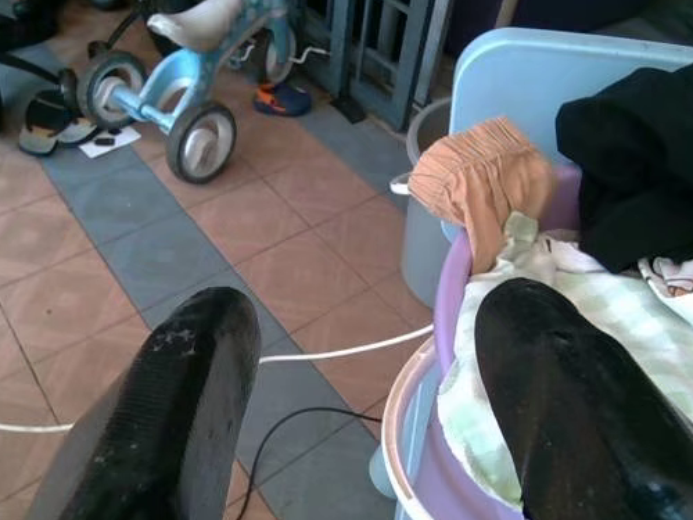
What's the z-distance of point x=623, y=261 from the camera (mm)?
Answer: The camera is 341mm from point x=623, y=261.
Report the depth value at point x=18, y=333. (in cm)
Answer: Around 94.8cm.
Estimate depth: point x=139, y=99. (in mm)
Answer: That's 1208mm.
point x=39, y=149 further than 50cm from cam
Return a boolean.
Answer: True
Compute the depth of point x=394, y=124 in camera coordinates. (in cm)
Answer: Depth: 135.6cm.
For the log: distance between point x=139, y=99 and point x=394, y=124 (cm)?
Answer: I'd say 57.6cm.
